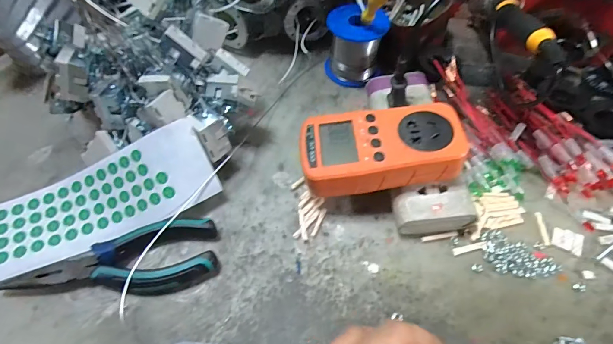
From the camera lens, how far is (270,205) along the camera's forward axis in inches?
12.09

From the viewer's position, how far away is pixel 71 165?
34.6cm

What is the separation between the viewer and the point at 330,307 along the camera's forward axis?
0.841 feet

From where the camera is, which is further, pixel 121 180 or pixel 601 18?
pixel 601 18

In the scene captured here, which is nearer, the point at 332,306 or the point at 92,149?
the point at 332,306

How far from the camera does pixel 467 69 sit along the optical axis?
0.390 m

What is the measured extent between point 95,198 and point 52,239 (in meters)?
0.046

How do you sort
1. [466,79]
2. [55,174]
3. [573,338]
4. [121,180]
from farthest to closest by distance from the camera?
[466,79]
[55,174]
[121,180]
[573,338]

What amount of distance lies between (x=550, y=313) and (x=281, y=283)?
0.659ft

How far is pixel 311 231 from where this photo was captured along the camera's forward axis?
11.43 inches

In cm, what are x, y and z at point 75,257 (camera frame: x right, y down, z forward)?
(-18.2, 6.7, 27.0)

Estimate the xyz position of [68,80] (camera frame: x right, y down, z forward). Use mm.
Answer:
(-193, -74, 278)

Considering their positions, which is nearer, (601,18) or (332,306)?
(332,306)

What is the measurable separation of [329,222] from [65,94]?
0.245m

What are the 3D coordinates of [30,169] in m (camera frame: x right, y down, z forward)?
(-0.266, -0.003, 0.329)

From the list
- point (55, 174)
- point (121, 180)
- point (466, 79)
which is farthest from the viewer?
point (466, 79)

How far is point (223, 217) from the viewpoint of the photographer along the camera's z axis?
29.9cm

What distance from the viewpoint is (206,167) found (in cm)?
29.1

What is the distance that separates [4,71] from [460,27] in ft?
1.829

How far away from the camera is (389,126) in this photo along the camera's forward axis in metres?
0.279

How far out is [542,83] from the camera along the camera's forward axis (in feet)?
1.215

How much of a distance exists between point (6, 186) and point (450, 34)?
0.504 m

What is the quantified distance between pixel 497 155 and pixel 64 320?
0.380 metres
